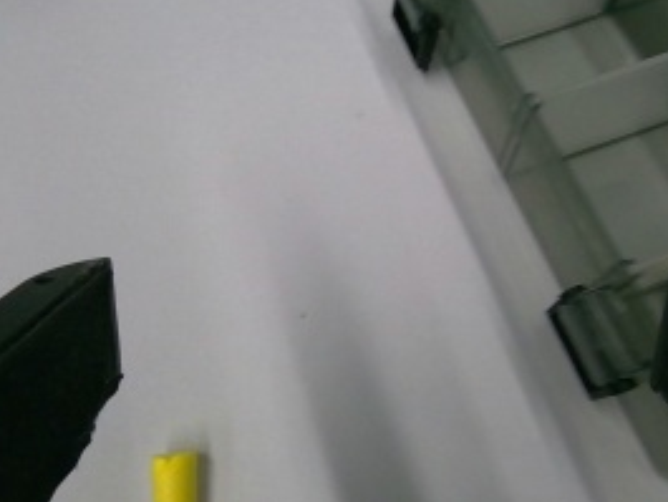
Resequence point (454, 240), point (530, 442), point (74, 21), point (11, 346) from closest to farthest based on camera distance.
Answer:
point (11, 346) → point (530, 442) → point (454, 240) → point (74, 21)

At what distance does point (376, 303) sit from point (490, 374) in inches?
1.51

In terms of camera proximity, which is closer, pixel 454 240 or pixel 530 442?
pixel 530 442

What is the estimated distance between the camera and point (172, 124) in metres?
0.199

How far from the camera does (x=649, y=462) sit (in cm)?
14.7

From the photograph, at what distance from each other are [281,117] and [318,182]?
1.20 inches

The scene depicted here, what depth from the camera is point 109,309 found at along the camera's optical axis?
0.269 feet

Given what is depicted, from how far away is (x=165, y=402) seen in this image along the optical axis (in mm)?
165

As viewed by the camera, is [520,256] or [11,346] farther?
[520,256]

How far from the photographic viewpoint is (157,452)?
0.525ft

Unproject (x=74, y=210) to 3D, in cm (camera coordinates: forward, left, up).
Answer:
(19.1, 9.1, 1.4)

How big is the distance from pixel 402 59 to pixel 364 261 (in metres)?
0.079

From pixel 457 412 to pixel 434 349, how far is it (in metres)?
0.019

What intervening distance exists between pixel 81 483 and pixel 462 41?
0.566ft

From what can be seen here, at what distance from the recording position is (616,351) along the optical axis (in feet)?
0.418

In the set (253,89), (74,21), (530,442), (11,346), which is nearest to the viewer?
(11,346)

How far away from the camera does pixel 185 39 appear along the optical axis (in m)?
0.212

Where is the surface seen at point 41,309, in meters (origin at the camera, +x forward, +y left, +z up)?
(0.070, 0.037, -0.007)

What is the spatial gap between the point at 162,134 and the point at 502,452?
15.3 centimetres

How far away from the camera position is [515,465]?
15.0 cm

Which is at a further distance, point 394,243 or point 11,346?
point 394,243

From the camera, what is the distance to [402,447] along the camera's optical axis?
15.4cm

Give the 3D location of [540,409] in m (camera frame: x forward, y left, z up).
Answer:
(0.154, -0.058, -0.044)
